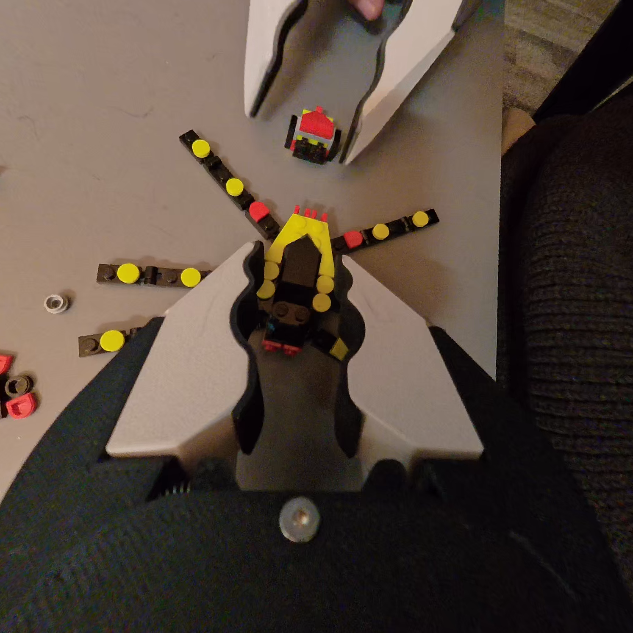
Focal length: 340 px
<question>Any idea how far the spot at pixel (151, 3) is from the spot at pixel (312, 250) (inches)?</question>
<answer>around 6.5 inches</answer>
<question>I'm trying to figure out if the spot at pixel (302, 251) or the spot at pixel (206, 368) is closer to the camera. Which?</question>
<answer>the spot at pixel (206, 368)</answer>
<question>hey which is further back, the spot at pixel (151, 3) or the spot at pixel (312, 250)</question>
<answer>the spot at pixel (151, 3)</answer>
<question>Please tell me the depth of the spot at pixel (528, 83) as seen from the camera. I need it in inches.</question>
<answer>around 49.7 inches</answer>
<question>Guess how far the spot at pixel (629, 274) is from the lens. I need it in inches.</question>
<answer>around 5.6 inches</answer>
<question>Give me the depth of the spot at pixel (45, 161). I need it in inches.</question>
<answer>around 5.6 inches</answer>
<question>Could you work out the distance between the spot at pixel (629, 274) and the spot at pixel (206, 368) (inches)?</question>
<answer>around 6.6 inches</answer>
